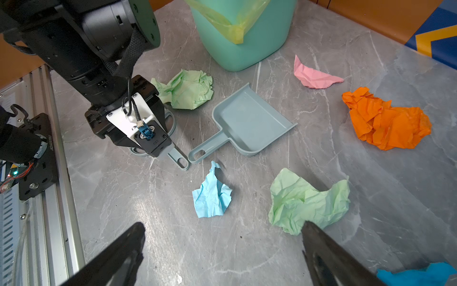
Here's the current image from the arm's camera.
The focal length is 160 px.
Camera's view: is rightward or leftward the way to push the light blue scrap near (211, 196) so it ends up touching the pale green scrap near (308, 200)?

rightward

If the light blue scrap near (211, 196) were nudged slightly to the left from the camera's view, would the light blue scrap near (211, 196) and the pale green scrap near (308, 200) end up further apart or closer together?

further apart

